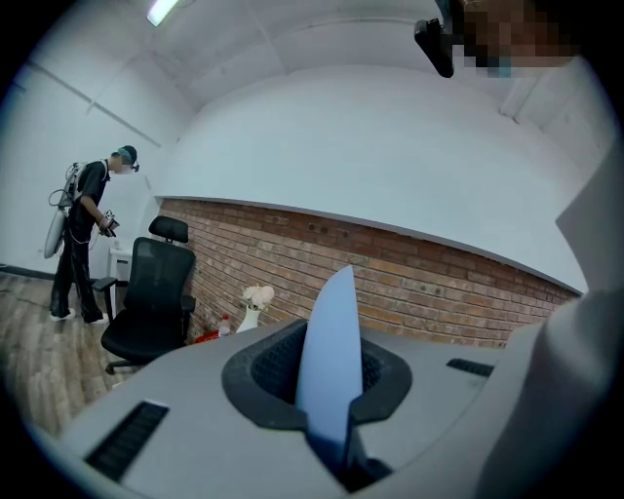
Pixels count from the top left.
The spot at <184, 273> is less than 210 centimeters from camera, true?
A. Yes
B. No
A. Yes
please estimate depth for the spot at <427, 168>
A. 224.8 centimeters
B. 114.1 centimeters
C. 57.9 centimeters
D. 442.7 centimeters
C. 57.9 centimeters
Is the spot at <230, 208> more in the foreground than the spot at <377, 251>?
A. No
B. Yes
A. No
